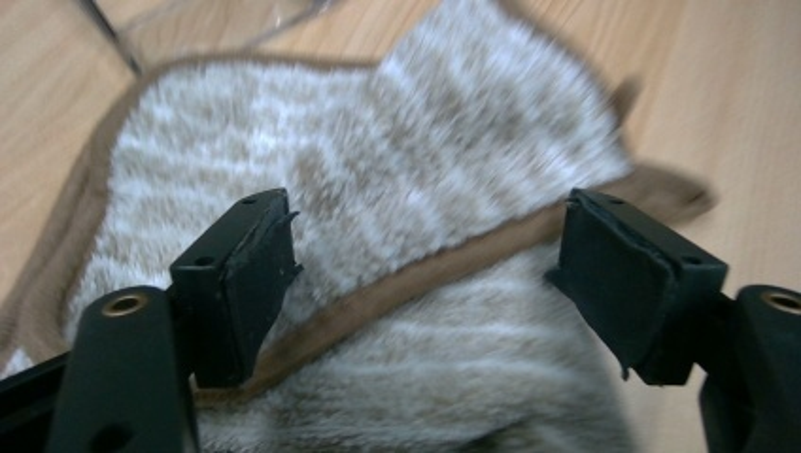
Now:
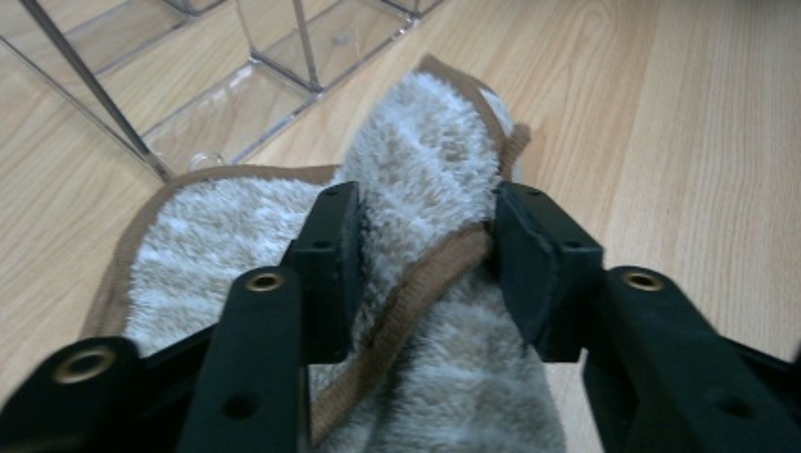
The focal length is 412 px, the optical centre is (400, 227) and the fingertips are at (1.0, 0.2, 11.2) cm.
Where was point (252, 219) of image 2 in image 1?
[247, 112]
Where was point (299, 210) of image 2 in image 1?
[301, 102]
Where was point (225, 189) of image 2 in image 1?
[217, 78]
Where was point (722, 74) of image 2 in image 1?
out of view
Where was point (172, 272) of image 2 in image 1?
[157, 161]
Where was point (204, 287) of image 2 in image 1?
[193, 178]
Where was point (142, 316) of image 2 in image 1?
[123, 205]
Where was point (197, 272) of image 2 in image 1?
[185, 162]
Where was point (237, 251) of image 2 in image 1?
[229, 144]
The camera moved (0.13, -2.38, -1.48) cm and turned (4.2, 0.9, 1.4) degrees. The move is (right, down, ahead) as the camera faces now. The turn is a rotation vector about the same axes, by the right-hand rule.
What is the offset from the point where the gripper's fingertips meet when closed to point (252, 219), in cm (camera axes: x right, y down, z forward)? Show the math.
In image 1: (247, 112)
Lens distortion: small
Corrected for the turn = (247, 112) rotated by (-4.2, -0.9, -1.4) degrees = (240, 147)
Disparity in y = 147 - 219 = -72 px
Pixels from centre = 147 - 227 = -80 px
Depth = (focal length * move down - pixels from centre * move ahead) / disparity = (412 * (-2.38) - (-80) * (-1.48)) / (-72) = (-980.56 - 118.4) / (-72) = -1098.96 / (-72) = 15.3 cm
Right of the camera = (x - centre x) * depth / focal length = (252 - 400) * 15.3 / 412 = -5.5 cm
Down from the camera = (y - centre y) * depth / focal length = (219 - 227) * 15.3 / 412 = -0.3 cm
Offset = (right, down, depth) - fingertips = (-5.5, -0.3, 15.3) - (1.0, 0.2, 11.2) = (-6.5, -0.5, 4.1) cm
Between the fingers? no
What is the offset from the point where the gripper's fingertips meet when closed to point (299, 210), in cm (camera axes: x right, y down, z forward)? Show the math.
In image 1: (301, 102)
Lens distortion: small
Corrected for the turn = (301, 102) rotated by (-4.2, -0.9, -1.4) degrees = (293, 136)
Disparity in y = 136 - 210 = -74 px
Pixels from centre = 136 - 227 = -91 px
Depth = (focal length * move down - pixels from centre * move ahead) / disparity = (412 * (-2.38) - (-91) * (-1.48)) / (-74) = (-980.56 - 134.68) / (-74) = -1115.24 / (-74) = 15.1 cm
Right of the camera = (x - centre x) * depth / focal length = (299 - 400) * 15.1 / 412 = -3.7 cm
Down from the camera = (y - centre y) * depth / focal length = (210 - 227) * 15.1 / 412 = -0.6 cm
Offset = (right, down, depth) - fingertips = (-3.7, -0.6, 15.1) - (1.0, 0.2, 11.2) = (-4.7, -0.8, 3.9) cm
Between the fingers? no
